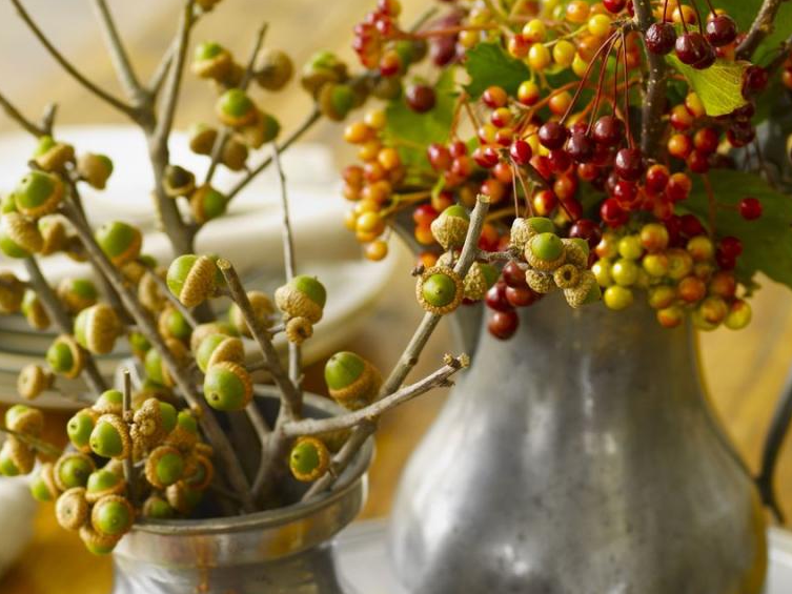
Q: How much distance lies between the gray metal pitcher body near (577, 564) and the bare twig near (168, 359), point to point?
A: Looks like 15.4cm.
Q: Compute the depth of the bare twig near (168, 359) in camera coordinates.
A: Maybe 77.6cm.
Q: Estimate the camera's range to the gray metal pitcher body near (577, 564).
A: Estimated at 82.9cm.
